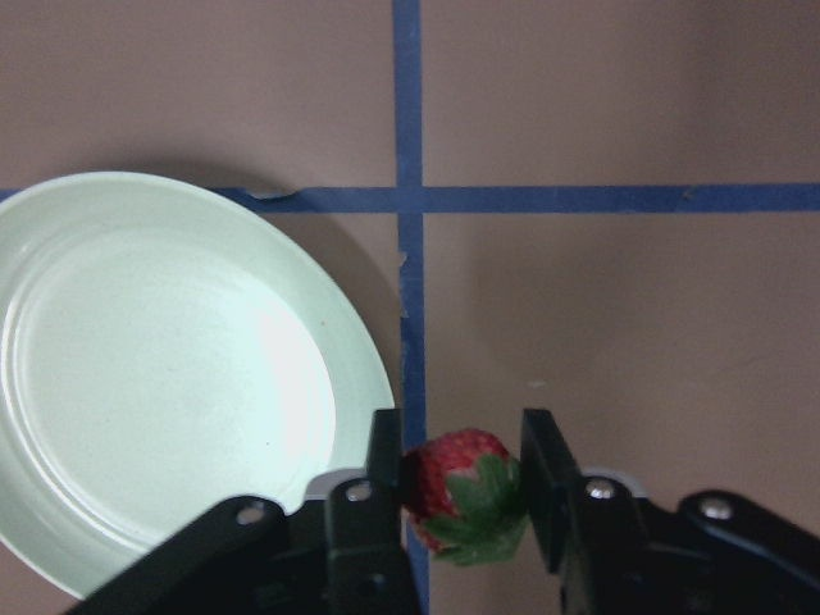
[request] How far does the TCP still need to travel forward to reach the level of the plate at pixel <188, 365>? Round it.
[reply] 8 cm
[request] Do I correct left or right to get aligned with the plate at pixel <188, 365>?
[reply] left
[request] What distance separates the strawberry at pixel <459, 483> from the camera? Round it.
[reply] 14 cm
